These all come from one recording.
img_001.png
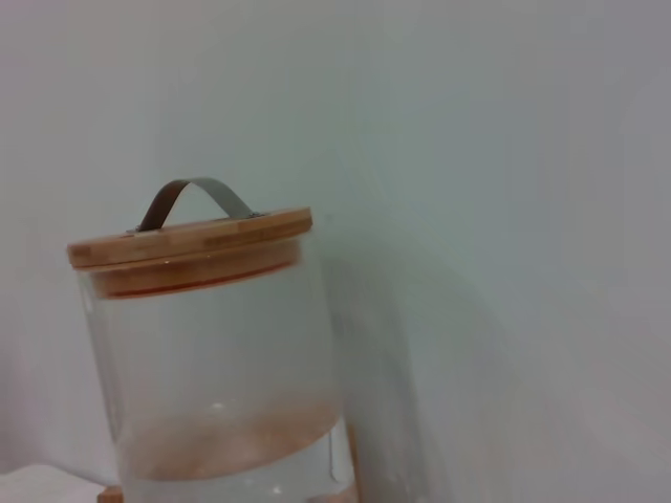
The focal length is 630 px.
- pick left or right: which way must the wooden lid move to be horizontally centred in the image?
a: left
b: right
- b: right
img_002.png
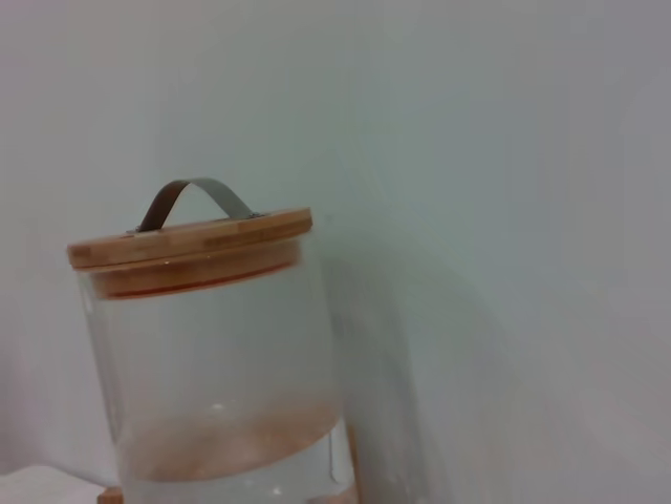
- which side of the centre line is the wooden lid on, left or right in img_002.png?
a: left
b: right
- a: left
